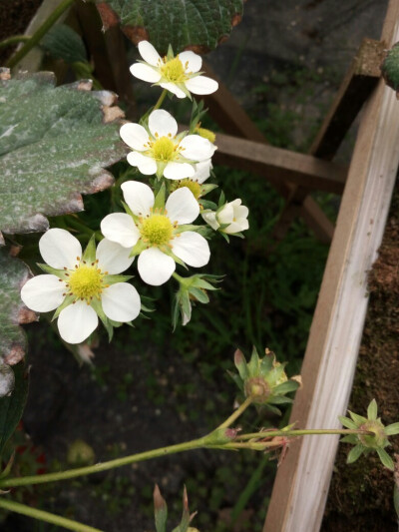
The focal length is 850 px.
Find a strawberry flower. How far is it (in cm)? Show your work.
Location: (82, 285)
Edge pixels: (40, 252), (136, 316)
Size in pixels = √((136 − 40)² + (316 − 252)²) = 115 px
Real size ≈ 3.1 cm
Distance = focal length × real size / size in pixels = 850 × 3.1 / 115 = 22.9 cm
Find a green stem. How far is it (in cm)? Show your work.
Location: (302, 432)
Edge pixels: (236, 436), (371, 432)
Size in pixels = √((371 − 236)² + (436 − 432)²) = 135 px
Real size ≈ 3.6 cm
Distance = focal length × real size / size in pixels = 850 × 3.6 / 135 = 22.7 cm
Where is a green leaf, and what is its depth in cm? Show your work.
Location: (65, 44)
Edge pixels: (47, 33), (87, 58)
Size in pixels = √((87 − 47)² + (58 − 33)²) = 47 px
Real size ≈ 1.8 cm
Distance = focal length × real size / size in pixels = 850 × 1.8 / 47 = 32.6 cm
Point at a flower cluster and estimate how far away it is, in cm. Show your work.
Location: (144, 218)
Edge pixels: (81, 340), (212, 80)
Size in pixels = √((212 − 81)² + (340 − 80)²) = 291 px
Real size ≈ 7.9 cm
Distance = focal length × real size / size in pixels = 850 × 7.9 / 291 = 23.1 cm
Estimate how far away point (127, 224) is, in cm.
22.8
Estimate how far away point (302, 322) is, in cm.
46.3
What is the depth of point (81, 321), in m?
0.23
